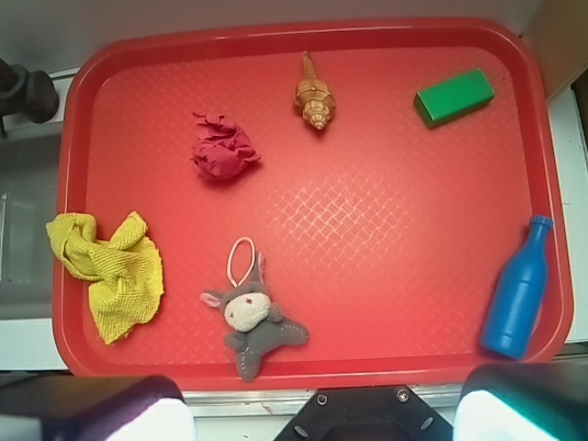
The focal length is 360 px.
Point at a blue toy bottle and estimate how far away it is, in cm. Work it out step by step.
Location: (518, 292)
Opposite edges: (499, 277), (544, 292)
Span in pixels = √((544 − 499)² + (292 − 277)²) = 47 px
True span ≈ 3.4 cm
Distance from the camera = focal length × true span / span in pixels = 360 × 3.4 / 47 = 26.0 cm
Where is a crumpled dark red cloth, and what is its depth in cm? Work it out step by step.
Location: (222, 147)
Opposite edges: (193, 147), (255, 150)
Span in pixels = √((255 − 193)² + (150 − 147)²) = 62 px
True span ≈ 4.8 cm
Distance from the camera = focal length × true span / span in pixels = 360 × 4.8 / 62 = 27.9 cm
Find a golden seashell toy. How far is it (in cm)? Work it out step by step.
Location: (315, 97)
Opposite edges: (295, 101), (325, 84)
Span in pixels = √((325 − 295)² + (101 − 84)²) = 34 px
True span ≈ 2.8 cm
Distance from the camera = focal length × true span / span in pixels = 360 × 2.8 / 34 = 29.6 cm
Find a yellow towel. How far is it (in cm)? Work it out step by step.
Location: (106, 270)
Opposite edges: (86, 214), (147, 322)
Span in pixels = √((147 − 86)² + (322 − 214)²) = 124 px
True span ≈ 9.9 cm
Distance from the camera = focal length × true span / span in pixels = 360 × 9.9 / 124 = 28.7 cm
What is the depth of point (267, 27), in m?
0.308
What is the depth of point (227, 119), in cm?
27.9
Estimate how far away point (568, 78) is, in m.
0.257
